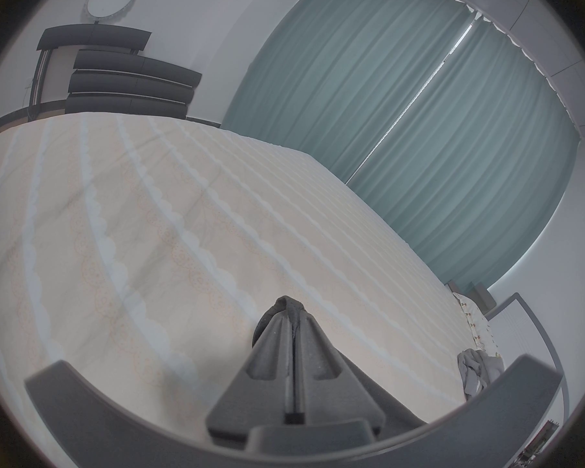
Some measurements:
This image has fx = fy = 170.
**Question:** does the spot at (266, 210) sit closer to the lens than the spot at (430, 150) does
A: No
B: Yes
**Answer:** B: Yes

**Question:** What is the distance between the camera and the spot at (227, 95)?
A: 309.2 centimeters
B: 145.2 centimeters
C: 68.2 centimeters
**Answer:** B: 145.2 centimeters

**Question:** How far from the camera would you say the spot at (146, 302) is?
A: 16.9 centimeters
B: 9.5 centimeters
C: 5.3 centimeters
**Answer:** B: 9.5 centimeters

**Question:** is the spot at (244, 151) closer than 31 centimeters to the camera
A: No
B: Yes
**Answer:** A: No

